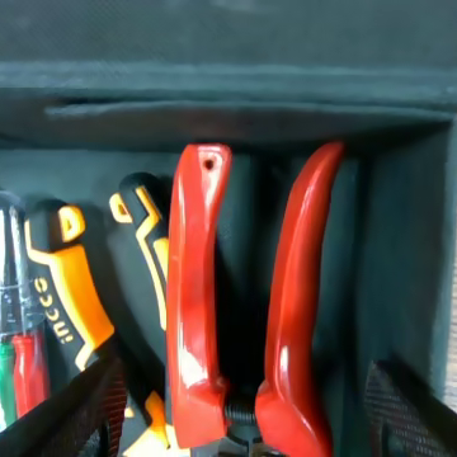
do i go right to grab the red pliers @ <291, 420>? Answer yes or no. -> Yes
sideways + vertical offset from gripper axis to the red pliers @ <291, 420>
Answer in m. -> Right: 0.012 metres; down: 0.020 metres
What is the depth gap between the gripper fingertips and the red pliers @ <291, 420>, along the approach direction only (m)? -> 0.006 metres
